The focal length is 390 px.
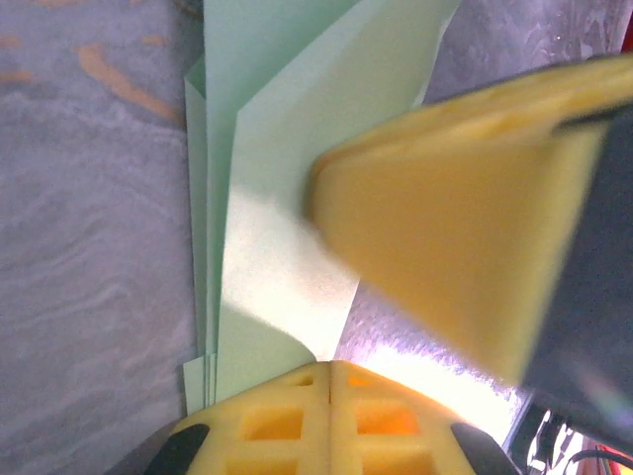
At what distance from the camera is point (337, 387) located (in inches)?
2.98

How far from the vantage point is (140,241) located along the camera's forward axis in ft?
0.193

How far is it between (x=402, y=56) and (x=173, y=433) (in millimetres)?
90

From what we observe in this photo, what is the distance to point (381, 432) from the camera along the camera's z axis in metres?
0.073

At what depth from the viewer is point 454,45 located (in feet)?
0.373

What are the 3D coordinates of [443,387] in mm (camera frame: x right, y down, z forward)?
(49, 60, 154)

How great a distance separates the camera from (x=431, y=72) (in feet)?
0.333

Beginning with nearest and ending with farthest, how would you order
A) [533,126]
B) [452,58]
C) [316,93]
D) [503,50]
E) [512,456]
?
1. [533,126]
2. [316,93]
3. [452,58]
4. [503,50]
5. [512,456]

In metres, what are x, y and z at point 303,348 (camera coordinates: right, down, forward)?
(-0.004, 0.025, 0.087)

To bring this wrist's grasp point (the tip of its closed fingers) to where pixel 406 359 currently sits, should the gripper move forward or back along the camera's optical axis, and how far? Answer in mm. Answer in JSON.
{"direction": "forward", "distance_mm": 35}

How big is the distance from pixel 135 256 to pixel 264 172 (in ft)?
0.084

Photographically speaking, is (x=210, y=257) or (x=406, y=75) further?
(x=406, y=75)

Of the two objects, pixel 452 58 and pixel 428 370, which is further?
pixel 428 370

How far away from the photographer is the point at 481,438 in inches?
2.31

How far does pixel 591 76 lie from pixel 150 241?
79 millimetres

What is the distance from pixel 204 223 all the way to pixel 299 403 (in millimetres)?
37

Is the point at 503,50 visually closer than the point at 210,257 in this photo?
No

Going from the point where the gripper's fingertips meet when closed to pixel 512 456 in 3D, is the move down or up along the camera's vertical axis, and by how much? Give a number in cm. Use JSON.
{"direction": "down", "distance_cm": 11.4}

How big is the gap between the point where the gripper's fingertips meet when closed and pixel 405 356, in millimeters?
43

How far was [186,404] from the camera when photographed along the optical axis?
0.070 m

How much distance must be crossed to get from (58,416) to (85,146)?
0.038m

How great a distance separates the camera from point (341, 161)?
0.209 feet

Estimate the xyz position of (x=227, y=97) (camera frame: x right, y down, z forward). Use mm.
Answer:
(-15, -23, 62)

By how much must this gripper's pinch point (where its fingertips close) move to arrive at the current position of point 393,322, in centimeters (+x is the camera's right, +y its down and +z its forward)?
(2.0, -1.0, 2.4)

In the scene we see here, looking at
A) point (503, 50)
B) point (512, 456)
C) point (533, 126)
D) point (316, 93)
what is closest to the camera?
point (533, 126)

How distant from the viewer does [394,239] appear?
0.059 m

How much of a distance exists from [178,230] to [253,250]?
0.55 inches
